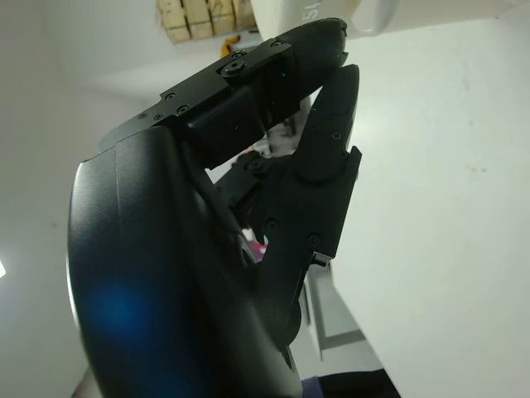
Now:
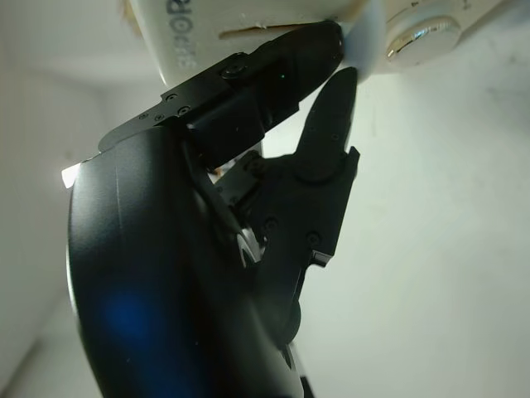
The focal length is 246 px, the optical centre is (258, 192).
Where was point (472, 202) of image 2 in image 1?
out of view
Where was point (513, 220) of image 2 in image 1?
out of view
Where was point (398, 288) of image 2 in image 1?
[515, 238]
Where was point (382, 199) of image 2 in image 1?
[502, 141]
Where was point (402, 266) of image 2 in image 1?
[522, 212]
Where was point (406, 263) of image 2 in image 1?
[528, 208]
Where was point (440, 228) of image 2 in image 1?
out of view
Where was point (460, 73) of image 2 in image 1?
out of view
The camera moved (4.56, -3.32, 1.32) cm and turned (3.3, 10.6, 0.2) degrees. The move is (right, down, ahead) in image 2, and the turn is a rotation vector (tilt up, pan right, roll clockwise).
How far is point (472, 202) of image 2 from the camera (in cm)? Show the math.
Match in image 1: out of view, so can't triangulate
Depth ≈ 13.6 cm
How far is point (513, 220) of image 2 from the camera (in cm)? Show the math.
Match in image 1: out of view, so can't triangulate
Depth ≈ 11.9 cm
